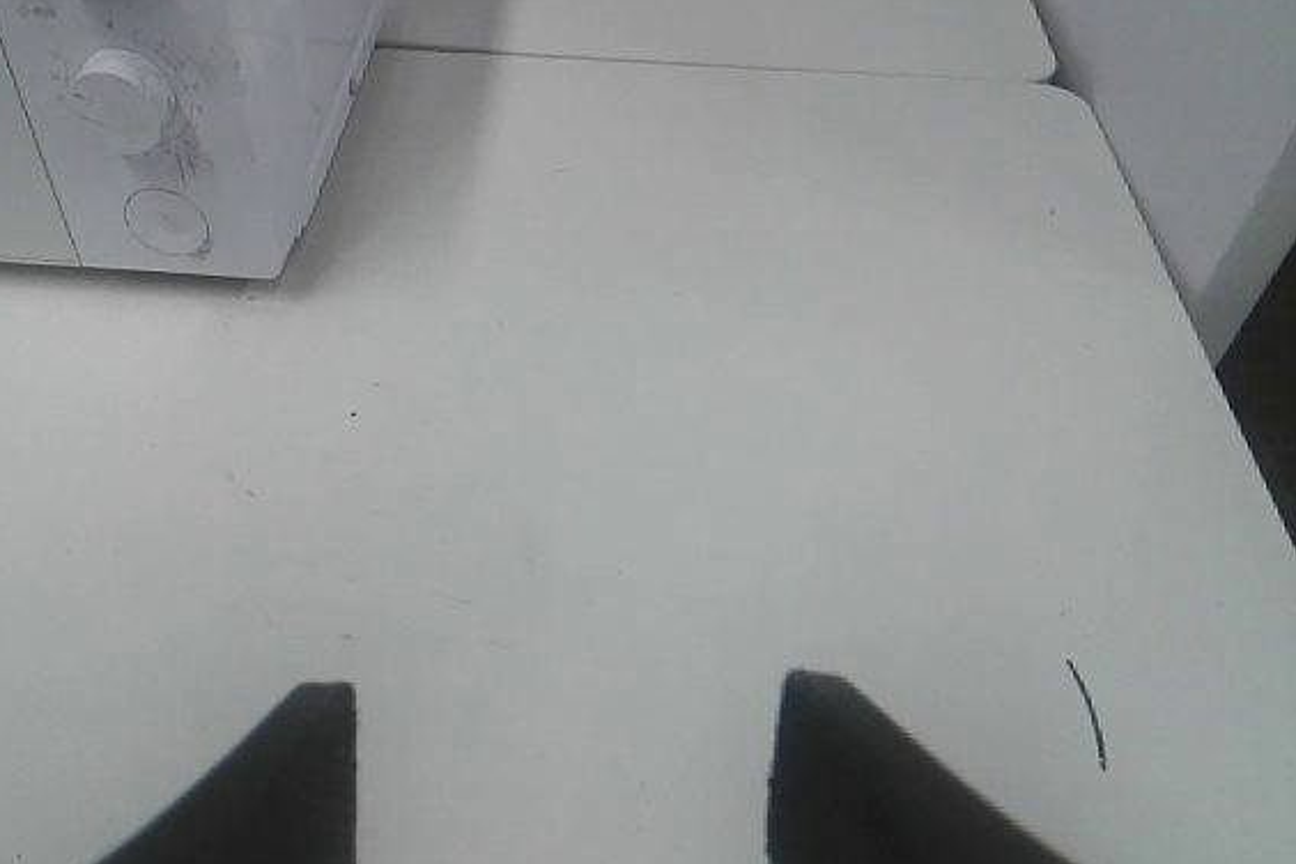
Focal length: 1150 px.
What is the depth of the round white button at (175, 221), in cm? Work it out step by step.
Physical size ≈ 3.5 cm
Edges: (127, 221), (205, 221)
Size in the image = 205 − 127 = 78 px
Depth = focal length × physical size ÷ size in the image = 1150 × 3.5 ÷ 78 = 51.6 cm
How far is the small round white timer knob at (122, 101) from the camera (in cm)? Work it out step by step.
Physical size ≈ 3.3 cm
Edges: (96, 128), (157, 68)
Size in the image = √((157 − 96)² + (128 − 68)²) = 86 px
Depth = focal length × physical size ÷ size in the image = 1150 × 3.3 ÷ 86 = 44.1 cm
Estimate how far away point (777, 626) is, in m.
0.431
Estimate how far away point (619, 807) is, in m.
0.383
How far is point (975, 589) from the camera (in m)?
0.444
